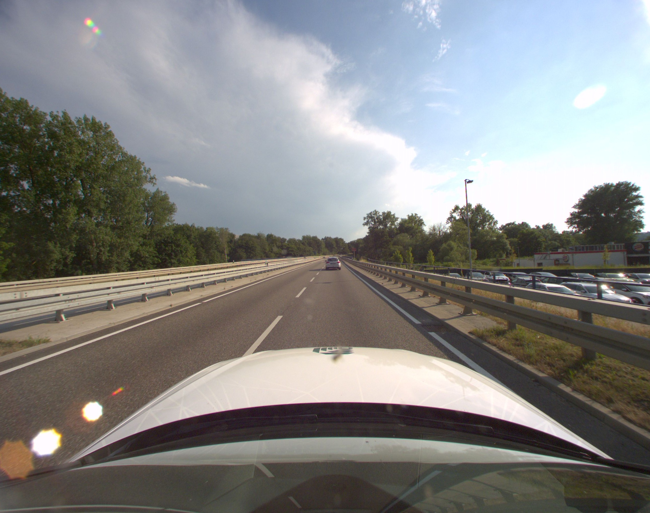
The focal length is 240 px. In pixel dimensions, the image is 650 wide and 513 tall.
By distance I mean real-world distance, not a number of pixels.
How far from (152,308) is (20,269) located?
57791mm

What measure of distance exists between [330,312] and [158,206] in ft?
258

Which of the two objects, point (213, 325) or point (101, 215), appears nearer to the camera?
point (213, 325)

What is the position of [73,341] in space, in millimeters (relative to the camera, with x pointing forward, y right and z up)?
(4774, -5030, -1674)

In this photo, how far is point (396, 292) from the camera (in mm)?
10075

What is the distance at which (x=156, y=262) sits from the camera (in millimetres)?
62198

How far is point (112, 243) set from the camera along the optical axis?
54.0 m

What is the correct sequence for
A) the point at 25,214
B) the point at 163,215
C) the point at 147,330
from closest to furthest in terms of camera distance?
1. the point at 147,330
2. the point at 25,214
3. the point at 163,215

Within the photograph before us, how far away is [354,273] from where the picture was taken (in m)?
22.8

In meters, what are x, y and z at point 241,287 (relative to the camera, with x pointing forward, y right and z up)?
(13.75, -4.98, -1.80)

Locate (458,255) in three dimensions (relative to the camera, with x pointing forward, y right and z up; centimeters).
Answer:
(6871, 3631, -20)

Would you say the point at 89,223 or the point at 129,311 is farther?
the point at 89,223

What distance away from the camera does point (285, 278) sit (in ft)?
63.9

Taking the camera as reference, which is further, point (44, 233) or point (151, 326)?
point (44, 233)

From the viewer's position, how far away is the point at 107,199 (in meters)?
53.5

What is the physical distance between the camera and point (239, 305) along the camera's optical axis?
333 inches

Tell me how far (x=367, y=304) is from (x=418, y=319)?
231 cm

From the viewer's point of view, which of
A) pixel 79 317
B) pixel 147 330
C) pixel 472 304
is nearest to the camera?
pixel 472 304

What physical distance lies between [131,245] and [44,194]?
15762 millimetres

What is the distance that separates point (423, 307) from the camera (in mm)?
7054

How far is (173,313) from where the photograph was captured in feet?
24.3

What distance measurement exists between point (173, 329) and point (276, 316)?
244 centimetres

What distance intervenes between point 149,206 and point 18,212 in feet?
76.9
